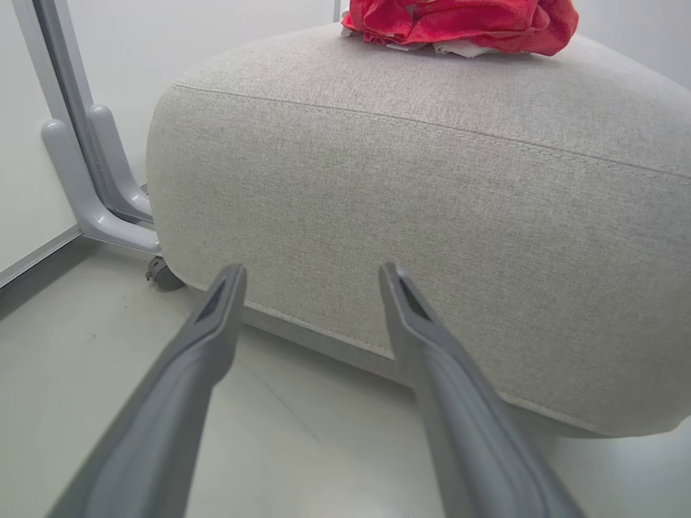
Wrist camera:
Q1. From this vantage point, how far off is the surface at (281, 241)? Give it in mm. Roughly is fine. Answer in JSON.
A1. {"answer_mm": 315}

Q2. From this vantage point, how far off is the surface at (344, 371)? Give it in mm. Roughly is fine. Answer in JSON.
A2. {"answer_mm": 476}

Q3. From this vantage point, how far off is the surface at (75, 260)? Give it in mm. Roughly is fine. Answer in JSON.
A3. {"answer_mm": 578}

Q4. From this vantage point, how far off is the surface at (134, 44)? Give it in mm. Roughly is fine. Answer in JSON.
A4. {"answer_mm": 541}

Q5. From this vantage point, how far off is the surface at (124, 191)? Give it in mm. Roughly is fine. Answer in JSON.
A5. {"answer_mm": 594}

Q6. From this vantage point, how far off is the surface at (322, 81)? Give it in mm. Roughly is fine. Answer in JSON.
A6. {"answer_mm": 280}

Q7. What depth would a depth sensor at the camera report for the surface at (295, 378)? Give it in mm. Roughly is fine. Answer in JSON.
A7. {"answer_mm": 463}

